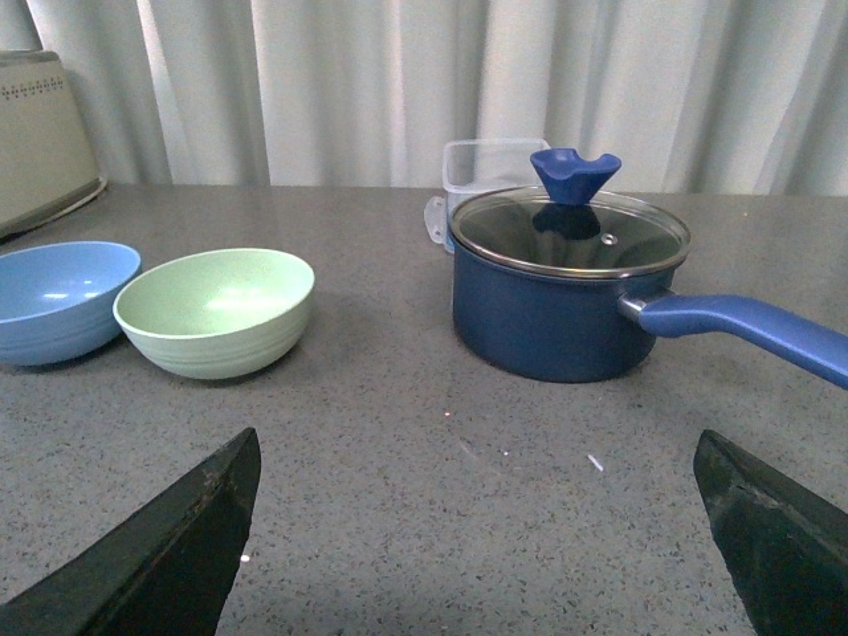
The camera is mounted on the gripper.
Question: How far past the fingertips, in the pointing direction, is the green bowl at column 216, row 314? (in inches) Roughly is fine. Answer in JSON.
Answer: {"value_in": 12}

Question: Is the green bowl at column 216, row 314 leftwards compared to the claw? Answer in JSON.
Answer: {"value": true}

